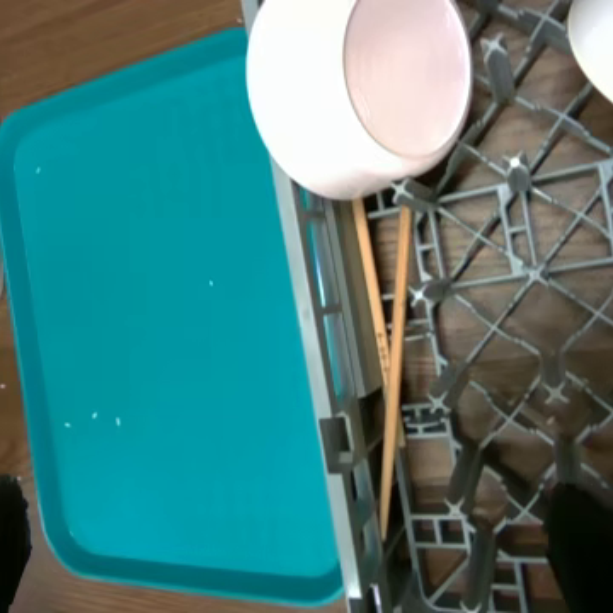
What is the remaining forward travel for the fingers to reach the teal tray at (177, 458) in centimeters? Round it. Roughly 28 centimeters ahead of the tips.
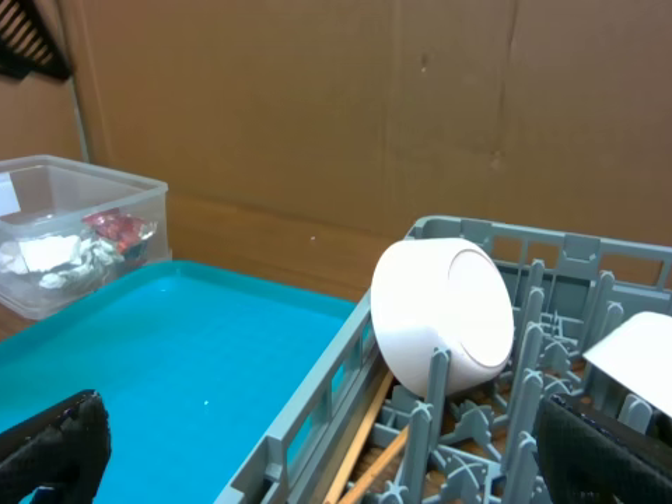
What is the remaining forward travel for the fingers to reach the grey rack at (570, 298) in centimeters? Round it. Roughly 31 centimeters ahead of the tips.
